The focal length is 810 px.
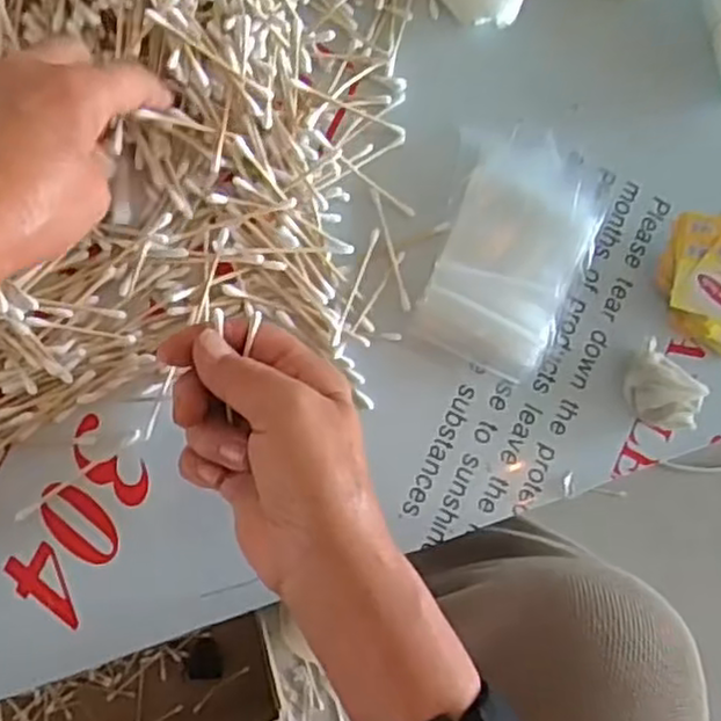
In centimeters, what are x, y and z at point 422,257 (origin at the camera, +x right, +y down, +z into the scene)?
(3.3, -5.6, 44.0)

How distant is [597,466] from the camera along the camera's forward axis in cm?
45.6

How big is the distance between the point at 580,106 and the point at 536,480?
0.700 feet

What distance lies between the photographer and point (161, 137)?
41.8 centimetres

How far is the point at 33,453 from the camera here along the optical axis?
40.1 cm

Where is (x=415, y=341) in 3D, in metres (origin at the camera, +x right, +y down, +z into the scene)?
(0.029, -0.010, 0.439)

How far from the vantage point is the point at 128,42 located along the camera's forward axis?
40.0 cm

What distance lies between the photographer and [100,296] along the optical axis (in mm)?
407

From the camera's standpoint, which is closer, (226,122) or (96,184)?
(96,184)

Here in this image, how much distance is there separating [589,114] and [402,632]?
12.27 inches

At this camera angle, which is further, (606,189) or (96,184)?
(606,189)

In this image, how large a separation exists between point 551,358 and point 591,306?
3.9 cm

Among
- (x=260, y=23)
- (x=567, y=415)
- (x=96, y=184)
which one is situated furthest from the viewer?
(x=567, y=415)

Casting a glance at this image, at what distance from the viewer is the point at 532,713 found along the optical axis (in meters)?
0.360

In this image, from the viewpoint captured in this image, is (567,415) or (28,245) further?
(567,415)

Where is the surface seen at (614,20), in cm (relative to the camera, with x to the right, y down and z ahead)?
(14.4, -19.3, 46.4)

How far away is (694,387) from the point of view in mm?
434

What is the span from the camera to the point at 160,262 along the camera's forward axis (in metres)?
0.417

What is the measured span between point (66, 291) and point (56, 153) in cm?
10.9

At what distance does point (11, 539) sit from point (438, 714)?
22.5 cm

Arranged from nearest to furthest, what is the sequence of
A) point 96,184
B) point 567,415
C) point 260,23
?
point 96,184, point 260,23, point 567,415

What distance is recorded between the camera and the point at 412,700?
1.023ft

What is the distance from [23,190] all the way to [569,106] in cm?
30.8
